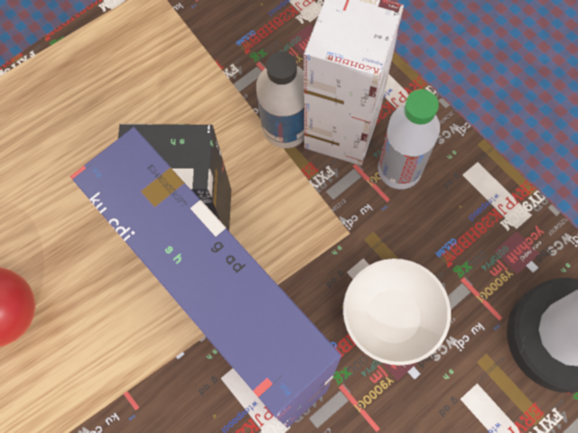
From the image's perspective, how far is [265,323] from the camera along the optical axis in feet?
1.41

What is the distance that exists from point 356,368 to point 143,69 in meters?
0.43

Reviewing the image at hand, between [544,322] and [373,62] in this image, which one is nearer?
[373,62]

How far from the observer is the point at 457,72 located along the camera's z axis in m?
1.52

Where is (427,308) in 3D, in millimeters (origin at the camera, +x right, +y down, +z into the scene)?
(146, 97, 731)

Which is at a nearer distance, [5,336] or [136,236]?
[136,236]

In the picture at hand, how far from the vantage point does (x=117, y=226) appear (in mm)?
450

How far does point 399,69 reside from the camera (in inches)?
32.75

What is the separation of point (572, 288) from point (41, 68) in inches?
25.71

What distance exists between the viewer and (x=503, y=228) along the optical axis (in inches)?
30.21

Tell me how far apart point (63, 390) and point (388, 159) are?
1.362 feet

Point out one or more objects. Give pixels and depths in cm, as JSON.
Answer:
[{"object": "box", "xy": [210, 276], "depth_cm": 43.9}]

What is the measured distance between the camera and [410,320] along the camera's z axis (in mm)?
734

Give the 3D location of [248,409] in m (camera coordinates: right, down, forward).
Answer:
(-0.041, 0.198, 0.714)

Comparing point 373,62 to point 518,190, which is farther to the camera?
point 518,190

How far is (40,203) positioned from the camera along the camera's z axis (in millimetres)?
788

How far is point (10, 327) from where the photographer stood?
688 millimetres

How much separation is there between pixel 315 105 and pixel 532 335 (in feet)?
1.03
